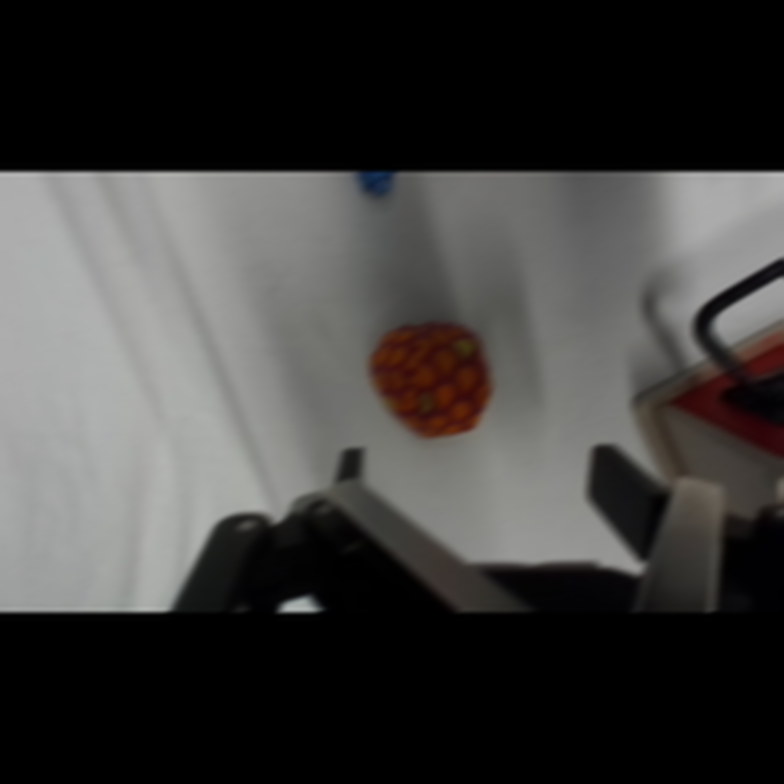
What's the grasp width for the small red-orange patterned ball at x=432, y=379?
2.4 inches
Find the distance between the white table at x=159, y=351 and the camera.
10.2 inches
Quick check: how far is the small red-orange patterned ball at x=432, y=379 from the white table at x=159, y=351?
6.7 inches
